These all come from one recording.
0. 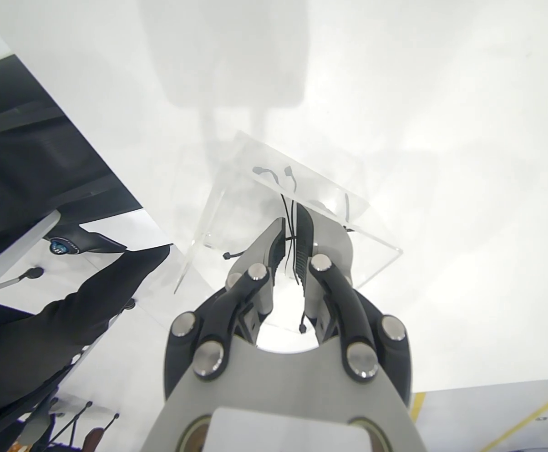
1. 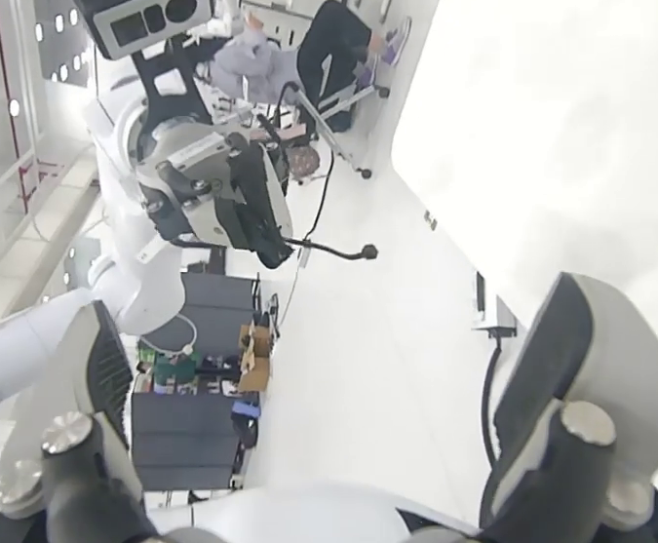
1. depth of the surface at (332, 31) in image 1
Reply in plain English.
Relative to the camera, the surface at (332, 31) in image 1 sits at a depth of 98.1 inches.
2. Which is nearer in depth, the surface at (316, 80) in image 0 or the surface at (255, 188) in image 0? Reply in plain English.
In the depth comparison of the surface at (316, 80) in image 0 and the surface at (255, 188) in image 0, the closer one is the surface at (316, 80) in image 0.
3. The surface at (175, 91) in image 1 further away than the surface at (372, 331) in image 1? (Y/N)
N.
